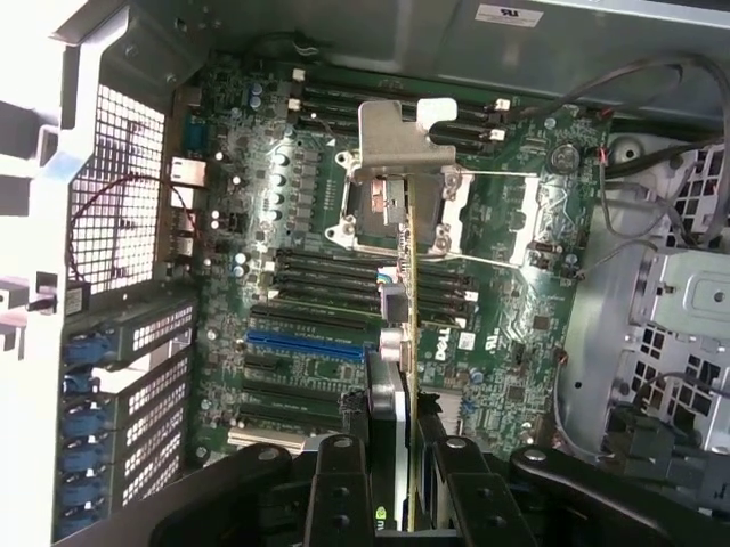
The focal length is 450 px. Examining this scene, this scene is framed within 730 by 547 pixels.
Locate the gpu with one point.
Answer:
[406, 285]

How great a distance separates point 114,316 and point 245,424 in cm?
14.9

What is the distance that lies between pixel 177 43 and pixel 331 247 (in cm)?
16.3

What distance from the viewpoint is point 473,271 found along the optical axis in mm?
339

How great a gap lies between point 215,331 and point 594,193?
30.7 centimetres

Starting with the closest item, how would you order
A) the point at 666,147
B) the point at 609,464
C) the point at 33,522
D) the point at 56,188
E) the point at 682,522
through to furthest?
the point at 682,522
the point at 56,188
the point at 33,522
the point at 609,464
the point at 666,147

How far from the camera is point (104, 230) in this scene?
248 mm

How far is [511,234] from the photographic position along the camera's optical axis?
0.34 metres

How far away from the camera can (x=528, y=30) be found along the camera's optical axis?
22.7cm

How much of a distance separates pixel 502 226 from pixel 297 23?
195mm

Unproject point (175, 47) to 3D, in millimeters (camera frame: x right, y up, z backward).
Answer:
(-104, 128, -245)

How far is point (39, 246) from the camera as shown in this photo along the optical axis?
19.6cm

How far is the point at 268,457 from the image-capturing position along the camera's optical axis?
10.0 cm

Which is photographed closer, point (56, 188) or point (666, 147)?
point (56, 188)

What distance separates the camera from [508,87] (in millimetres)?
314

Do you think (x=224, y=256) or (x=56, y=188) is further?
(x=224, y=256)

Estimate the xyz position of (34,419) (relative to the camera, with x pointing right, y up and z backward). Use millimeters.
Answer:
(-153, -66, -207)

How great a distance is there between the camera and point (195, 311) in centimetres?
34.6

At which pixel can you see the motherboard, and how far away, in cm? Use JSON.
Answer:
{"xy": [501, 227], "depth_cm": 33.5}
